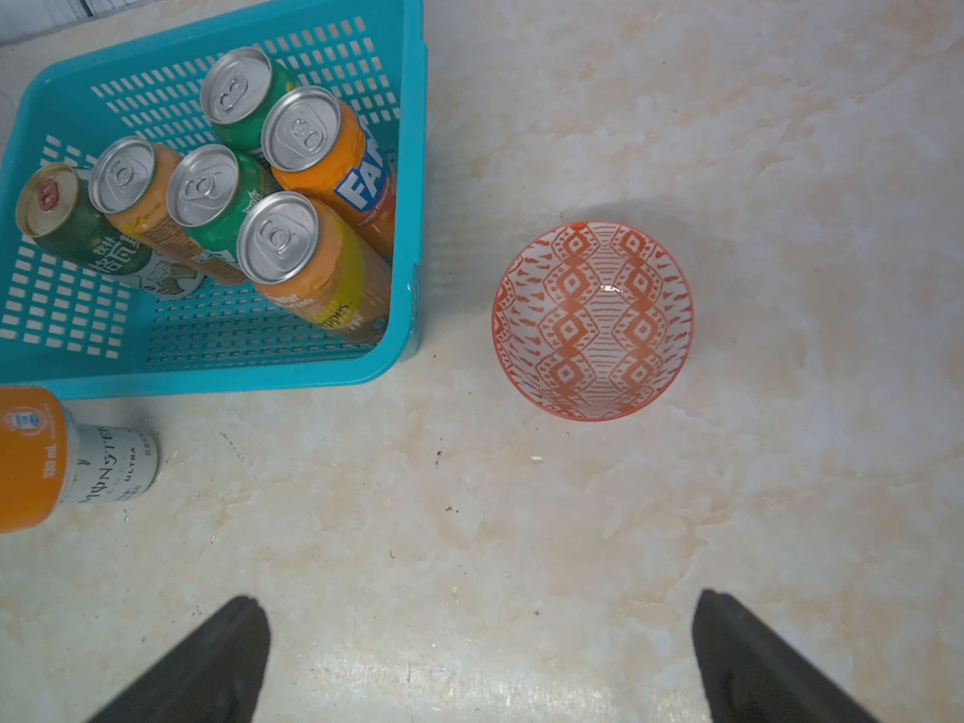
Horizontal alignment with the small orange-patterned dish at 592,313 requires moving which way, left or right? right
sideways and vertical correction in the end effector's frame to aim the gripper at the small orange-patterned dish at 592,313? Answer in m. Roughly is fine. 0.07 m to the right and 0.03 m down
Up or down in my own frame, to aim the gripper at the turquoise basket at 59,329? down
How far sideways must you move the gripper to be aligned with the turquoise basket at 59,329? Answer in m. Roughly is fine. 0.35 m to the left
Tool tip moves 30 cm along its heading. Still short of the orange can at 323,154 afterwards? no
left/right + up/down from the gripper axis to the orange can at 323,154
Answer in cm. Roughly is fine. 10 cm to the left and 6 cm up
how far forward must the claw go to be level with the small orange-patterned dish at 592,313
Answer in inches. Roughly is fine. about 9 in
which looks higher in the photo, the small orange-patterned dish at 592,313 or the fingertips the small orange-patterned dish at 592,313
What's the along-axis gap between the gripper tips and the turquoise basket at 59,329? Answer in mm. about 265 mm
